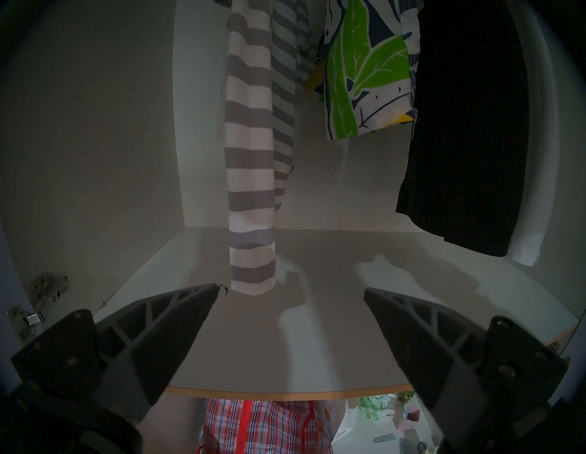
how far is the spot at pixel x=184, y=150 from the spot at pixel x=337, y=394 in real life That's roughly 26.0 in.
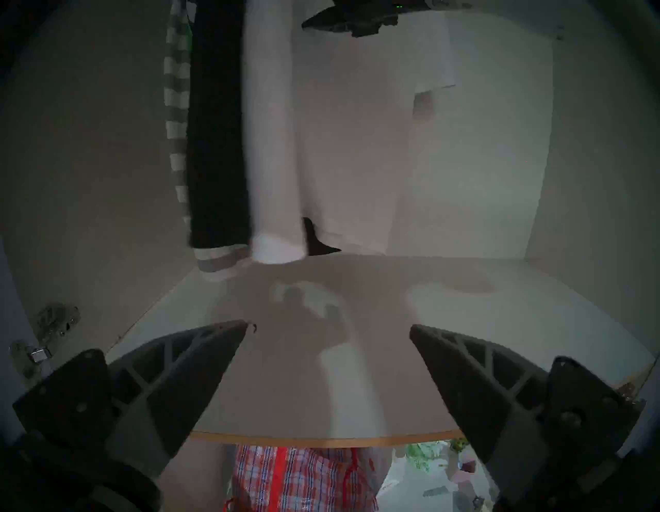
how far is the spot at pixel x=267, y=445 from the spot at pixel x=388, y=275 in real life That's roughly 17.7 in.
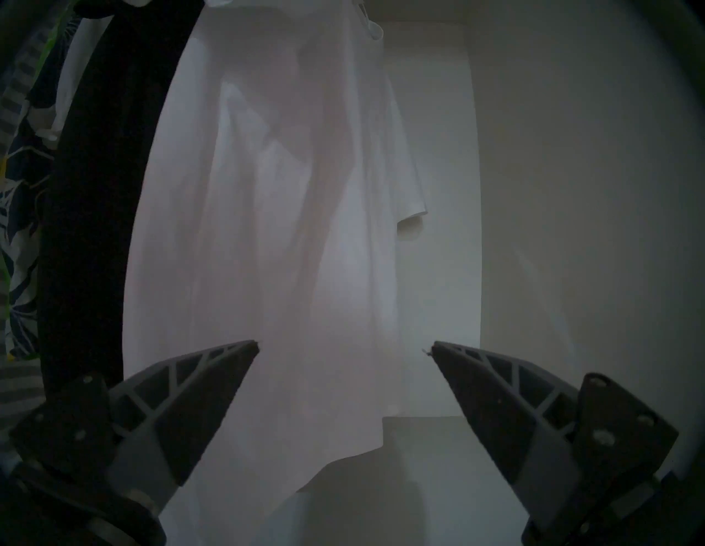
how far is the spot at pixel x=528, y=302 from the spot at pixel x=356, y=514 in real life That's roughly 16.1 in.
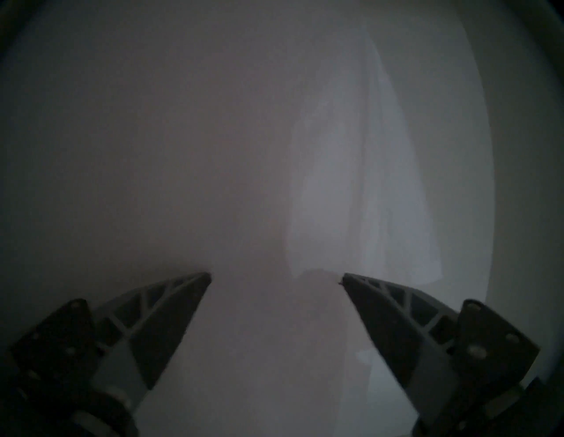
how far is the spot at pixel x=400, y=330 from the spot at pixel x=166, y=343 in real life That's roughly 3.4 in.
